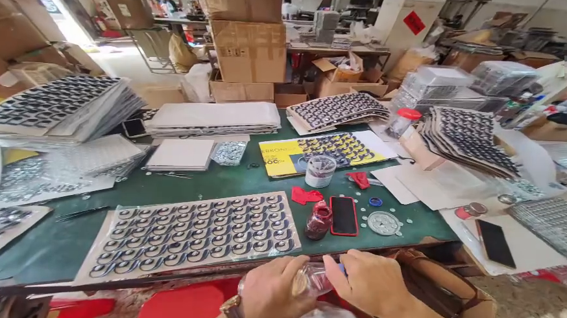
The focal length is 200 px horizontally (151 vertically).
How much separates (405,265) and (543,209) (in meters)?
0.55

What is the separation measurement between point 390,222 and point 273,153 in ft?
1.77

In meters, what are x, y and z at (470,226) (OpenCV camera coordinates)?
(0.619, 0.297, 0.614)

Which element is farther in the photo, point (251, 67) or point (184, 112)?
point (251, 67)

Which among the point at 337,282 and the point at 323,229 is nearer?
the point at 337,282

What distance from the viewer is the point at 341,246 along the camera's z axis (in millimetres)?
557

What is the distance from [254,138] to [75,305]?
1228mm

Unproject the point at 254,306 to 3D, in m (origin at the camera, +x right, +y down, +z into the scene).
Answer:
(-0.039, 0.266, 0.259)

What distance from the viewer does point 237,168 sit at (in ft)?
2.69

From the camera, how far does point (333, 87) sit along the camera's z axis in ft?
7.46

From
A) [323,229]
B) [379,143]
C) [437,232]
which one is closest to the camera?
[323,229]

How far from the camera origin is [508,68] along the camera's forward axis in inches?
39.57

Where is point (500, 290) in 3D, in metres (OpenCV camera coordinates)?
(1.395, 1.119, 1.147)

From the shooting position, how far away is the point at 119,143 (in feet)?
2.71

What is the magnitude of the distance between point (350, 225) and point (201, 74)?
2453 mm

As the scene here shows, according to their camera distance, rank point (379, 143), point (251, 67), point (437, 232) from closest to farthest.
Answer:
point (437, 232)
point (379, 143)
point (251, 67)

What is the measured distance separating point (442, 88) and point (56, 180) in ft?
5.58

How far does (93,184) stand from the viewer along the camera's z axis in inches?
29.57

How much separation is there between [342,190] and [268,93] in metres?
1.87

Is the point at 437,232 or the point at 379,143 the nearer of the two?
the point at 437,232

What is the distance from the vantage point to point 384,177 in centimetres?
75.5

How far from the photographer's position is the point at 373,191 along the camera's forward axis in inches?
28.12

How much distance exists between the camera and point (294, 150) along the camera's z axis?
867 millimetres
